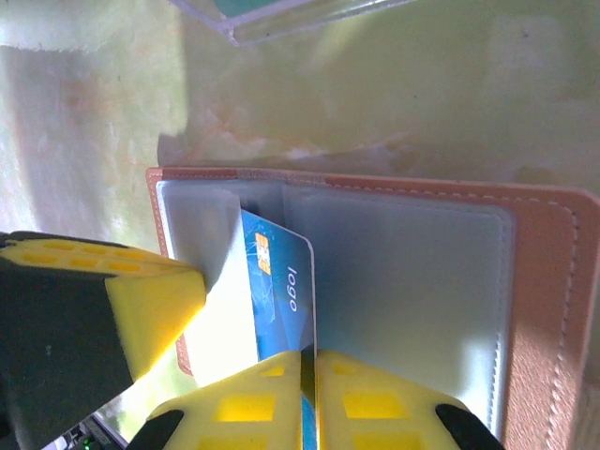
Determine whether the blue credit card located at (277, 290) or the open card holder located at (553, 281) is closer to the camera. open card holder
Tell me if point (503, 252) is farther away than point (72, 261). no
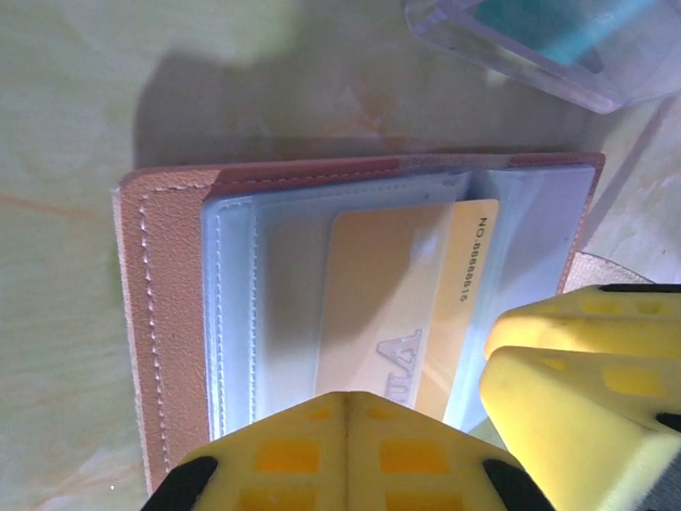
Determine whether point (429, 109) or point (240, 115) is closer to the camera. point (240, 115)
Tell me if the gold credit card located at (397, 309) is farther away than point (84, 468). yes
